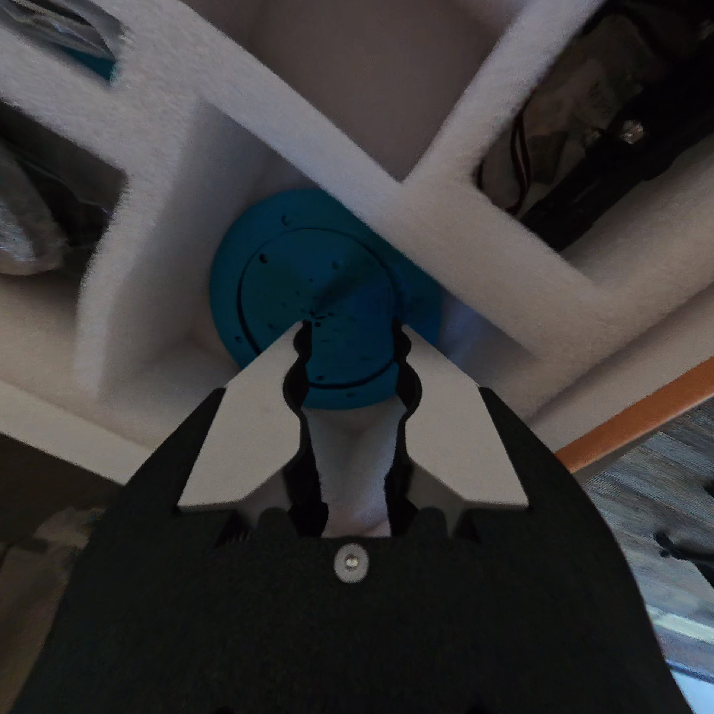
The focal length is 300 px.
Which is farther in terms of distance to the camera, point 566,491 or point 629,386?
point 629,386

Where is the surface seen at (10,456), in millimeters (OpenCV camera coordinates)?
(-301, 86, 261)

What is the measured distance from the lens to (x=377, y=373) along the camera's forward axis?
0.165m

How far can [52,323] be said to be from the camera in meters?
0.128

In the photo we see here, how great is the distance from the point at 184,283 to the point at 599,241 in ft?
0.520

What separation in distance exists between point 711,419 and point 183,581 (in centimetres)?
168.6

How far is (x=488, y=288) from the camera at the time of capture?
0.283ft

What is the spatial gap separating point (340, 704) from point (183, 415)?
131mm

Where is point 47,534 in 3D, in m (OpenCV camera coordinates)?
(-0.249, 0.143, 0.241)

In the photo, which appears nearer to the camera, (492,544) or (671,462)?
(492,544)

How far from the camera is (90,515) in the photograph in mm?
264

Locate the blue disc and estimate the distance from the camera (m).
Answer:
(309, 293), 0.146 m

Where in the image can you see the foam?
(385, 170)

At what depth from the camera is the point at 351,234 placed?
0.130m

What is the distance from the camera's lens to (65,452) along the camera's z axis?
0.117 meters

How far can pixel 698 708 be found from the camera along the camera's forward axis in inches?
81.77

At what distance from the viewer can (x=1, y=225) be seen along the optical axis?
0.103 m

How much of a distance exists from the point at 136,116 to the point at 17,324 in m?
0.103
